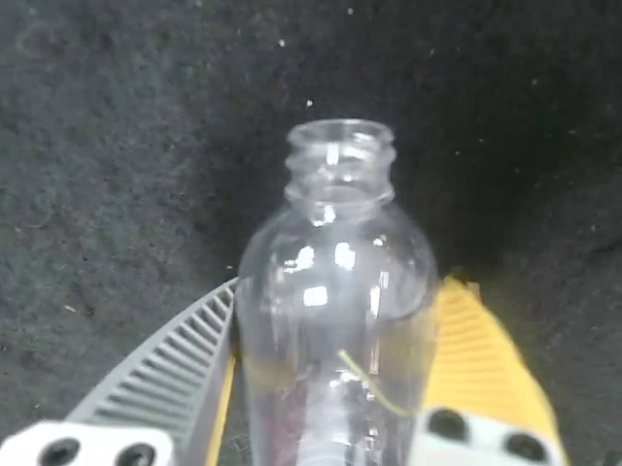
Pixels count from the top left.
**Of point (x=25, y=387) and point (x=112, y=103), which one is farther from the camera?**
Point (x=25, y=387), I'd say.

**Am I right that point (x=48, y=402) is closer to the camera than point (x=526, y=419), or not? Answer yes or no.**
no

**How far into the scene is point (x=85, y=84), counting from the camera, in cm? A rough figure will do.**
Roughly 10 centimeters from the viewpoint.

